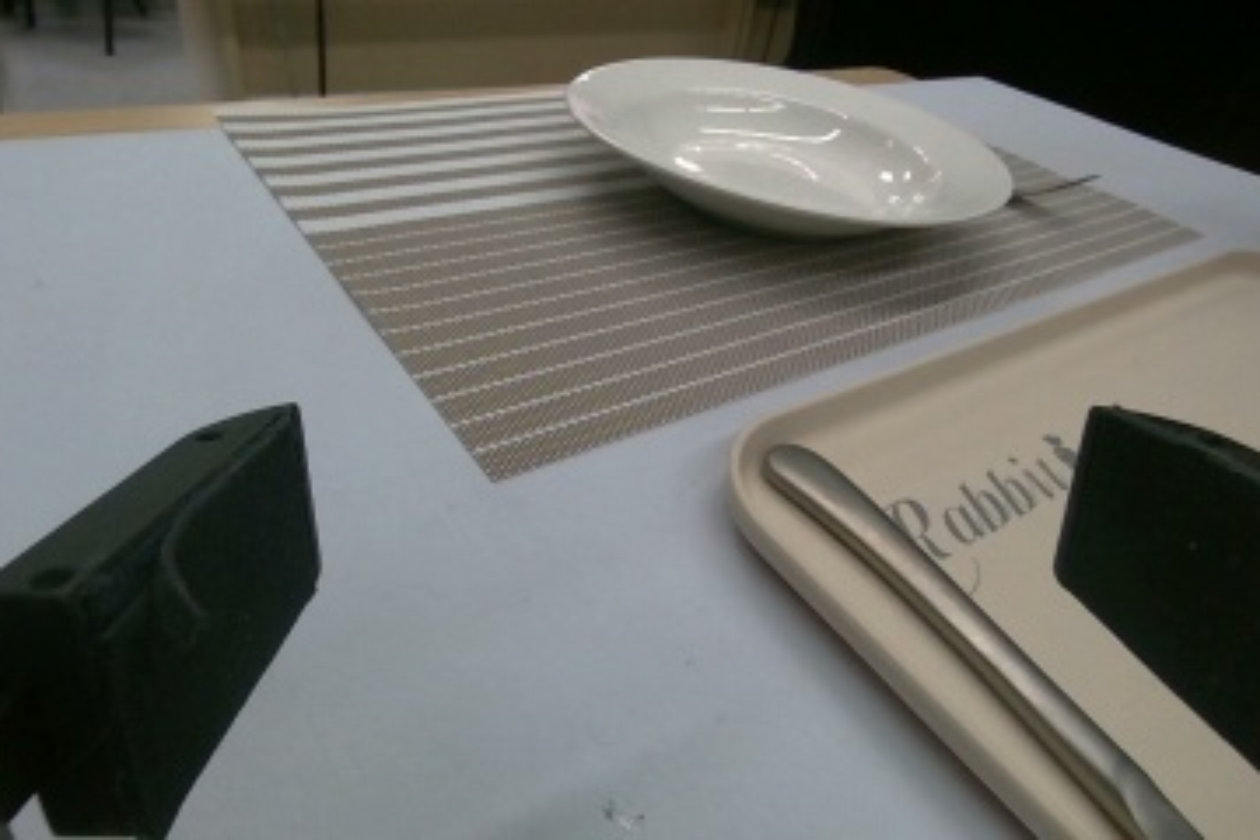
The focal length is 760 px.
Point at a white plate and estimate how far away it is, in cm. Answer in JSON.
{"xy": [789, 148], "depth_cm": 42.4}
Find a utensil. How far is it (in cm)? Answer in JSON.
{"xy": [803, 477], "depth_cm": 20.6}
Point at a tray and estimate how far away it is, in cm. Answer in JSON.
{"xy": [1209, 348], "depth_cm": 31.4}
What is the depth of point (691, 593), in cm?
18.3
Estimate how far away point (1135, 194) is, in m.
0.474
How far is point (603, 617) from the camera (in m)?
0.174
